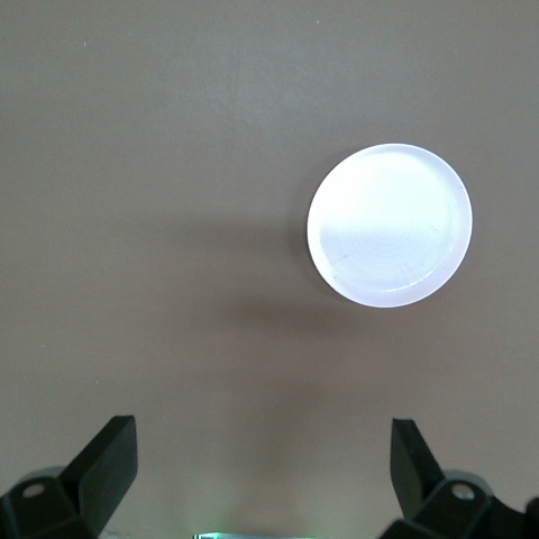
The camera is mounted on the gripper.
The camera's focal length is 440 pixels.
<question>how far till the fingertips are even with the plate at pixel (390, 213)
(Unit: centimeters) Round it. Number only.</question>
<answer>34</answer>
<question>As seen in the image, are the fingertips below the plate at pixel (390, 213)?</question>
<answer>yes</answer>
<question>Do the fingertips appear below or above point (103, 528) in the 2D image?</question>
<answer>above</answer>
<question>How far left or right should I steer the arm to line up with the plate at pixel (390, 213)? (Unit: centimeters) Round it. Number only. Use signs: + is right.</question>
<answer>+12</answer>
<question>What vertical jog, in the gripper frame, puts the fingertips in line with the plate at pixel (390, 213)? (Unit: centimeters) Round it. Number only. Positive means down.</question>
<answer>-9</answer>
